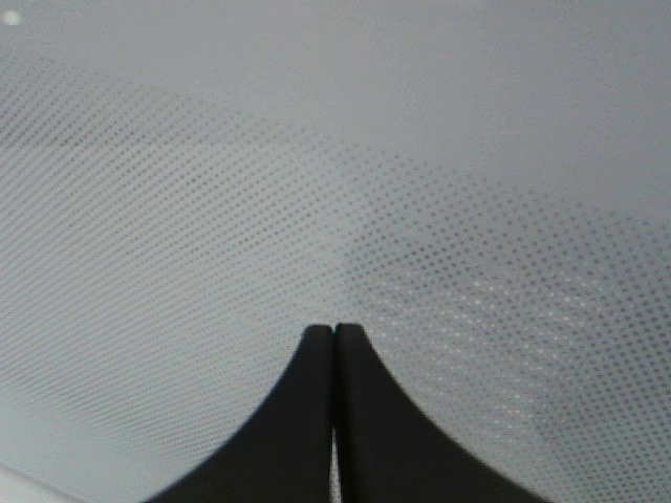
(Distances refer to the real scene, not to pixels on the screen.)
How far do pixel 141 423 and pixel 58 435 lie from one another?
0.191 ft

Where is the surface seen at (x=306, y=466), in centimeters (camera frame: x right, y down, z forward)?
(-0.3, 3.0, 6.6)

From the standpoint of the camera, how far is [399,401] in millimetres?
85

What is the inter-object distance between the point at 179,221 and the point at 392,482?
0.231 metres

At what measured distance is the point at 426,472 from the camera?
6.4cm

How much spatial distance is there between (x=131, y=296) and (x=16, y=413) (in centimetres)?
12.3

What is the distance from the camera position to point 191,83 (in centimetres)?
24.9

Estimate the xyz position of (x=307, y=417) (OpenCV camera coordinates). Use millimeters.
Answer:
(-4, 29, 79)

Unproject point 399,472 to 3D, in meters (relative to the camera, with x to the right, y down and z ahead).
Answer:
(0.008, 0.030, 0.065)

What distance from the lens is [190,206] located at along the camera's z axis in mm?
269

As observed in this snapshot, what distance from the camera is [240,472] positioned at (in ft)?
0.214

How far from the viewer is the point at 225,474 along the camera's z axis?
6.5cm

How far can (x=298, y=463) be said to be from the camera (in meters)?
0.067

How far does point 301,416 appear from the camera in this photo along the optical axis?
0.259 feet

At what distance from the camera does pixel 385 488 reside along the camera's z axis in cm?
6.0
